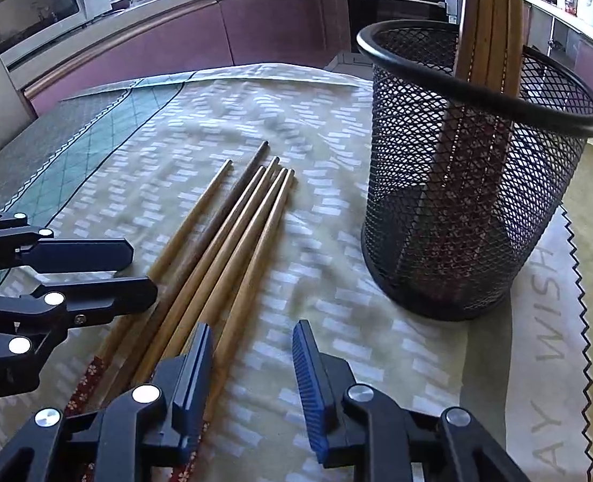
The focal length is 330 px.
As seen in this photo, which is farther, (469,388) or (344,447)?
(469,388)

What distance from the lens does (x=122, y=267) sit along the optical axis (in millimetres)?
157

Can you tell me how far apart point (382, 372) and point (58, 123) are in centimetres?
44.7

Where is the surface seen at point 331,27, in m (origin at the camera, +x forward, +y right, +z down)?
(1.931, 0.289, -1.475)

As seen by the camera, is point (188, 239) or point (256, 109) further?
point (256, 109)

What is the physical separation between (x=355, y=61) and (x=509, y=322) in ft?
7.984

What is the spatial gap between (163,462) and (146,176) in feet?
0.652

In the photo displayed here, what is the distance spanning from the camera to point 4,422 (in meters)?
0.098

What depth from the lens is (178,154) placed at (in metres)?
0.226

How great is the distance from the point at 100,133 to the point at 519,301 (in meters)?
0.361

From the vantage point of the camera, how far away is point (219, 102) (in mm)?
274

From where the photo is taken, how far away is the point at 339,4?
5.959 feet

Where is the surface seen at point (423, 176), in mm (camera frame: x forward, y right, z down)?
(94, 39, -19)

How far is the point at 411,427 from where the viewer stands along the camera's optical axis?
2.68 inches

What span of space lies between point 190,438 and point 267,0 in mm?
1527

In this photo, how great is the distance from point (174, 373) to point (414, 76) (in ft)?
0.333

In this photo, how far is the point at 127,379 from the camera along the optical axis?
0.117 m

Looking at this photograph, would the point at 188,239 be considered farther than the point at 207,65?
No

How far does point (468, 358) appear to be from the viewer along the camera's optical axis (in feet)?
0.377

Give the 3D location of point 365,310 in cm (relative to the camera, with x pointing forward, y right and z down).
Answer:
(13.4, 2.9, 2.8)

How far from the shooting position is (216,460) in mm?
98

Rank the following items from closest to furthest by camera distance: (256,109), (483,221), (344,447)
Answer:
(344,447)
(483,221)
(256,109)

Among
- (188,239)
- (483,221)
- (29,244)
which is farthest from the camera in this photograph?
(188,239)
